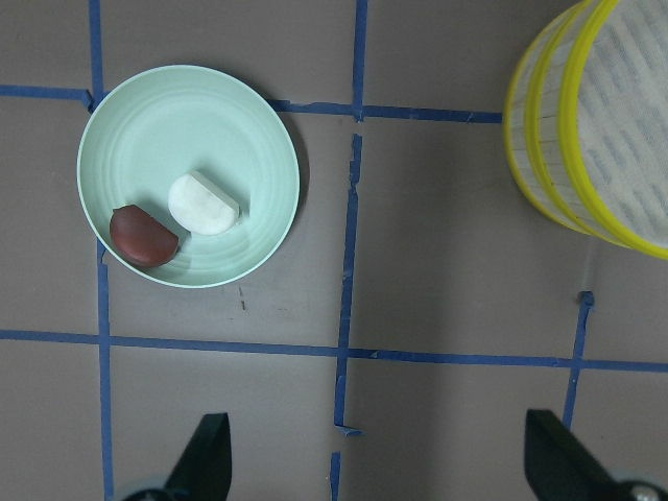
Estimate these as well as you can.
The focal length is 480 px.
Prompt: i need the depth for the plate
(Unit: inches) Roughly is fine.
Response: 18 in.

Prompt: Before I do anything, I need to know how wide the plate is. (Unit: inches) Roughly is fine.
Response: 8 in.

